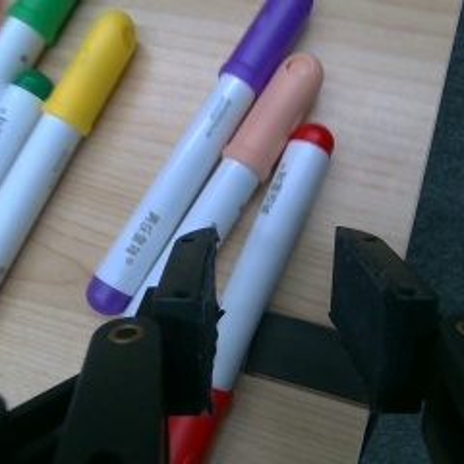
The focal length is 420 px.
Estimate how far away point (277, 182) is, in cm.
13.9
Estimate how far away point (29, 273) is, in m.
0.151
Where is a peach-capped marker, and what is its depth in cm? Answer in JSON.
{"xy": [252, 151], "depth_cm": 14.1}
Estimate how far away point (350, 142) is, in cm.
15.2
